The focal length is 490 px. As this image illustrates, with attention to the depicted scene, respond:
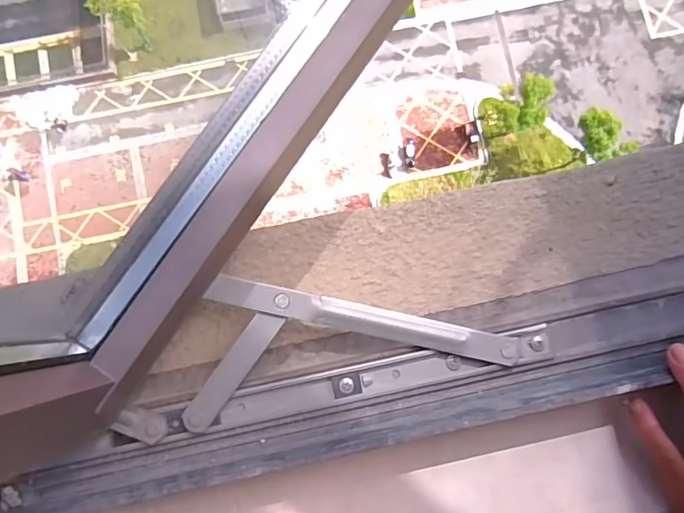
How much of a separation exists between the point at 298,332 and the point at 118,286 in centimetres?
12.0

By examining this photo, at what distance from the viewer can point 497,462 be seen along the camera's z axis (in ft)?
1.07

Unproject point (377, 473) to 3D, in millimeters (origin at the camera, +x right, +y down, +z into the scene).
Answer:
(23, 143, 325)

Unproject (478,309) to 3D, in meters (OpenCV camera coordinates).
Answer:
(0.093, 0.036, 0.338)

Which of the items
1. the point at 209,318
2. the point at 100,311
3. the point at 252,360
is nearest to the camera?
the point at 100,311

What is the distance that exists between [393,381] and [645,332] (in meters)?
0.17

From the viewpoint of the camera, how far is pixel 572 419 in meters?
0.33

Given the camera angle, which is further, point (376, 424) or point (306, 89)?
point (376, 424)

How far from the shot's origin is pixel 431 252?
348 mm

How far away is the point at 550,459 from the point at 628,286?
0.13 m

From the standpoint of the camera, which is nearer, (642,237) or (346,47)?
(346,47)

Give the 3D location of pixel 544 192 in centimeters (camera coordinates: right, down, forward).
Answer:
(14.6, -4.6, 35.5)

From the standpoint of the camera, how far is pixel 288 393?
31.1cm

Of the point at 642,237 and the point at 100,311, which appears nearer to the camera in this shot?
the point at 100,311

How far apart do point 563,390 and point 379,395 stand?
11.0cm

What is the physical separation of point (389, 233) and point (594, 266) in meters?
0.14

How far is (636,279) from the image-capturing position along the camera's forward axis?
33.9 cm

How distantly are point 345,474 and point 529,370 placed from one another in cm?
13.8

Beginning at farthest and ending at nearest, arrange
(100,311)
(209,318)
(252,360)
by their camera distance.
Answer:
(209,318), (252,360), (100,311)

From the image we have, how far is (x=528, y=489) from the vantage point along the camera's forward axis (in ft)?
1.06

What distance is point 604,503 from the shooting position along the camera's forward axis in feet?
1.07

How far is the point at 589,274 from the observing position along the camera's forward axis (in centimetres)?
34.3

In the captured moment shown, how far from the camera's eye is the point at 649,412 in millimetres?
296
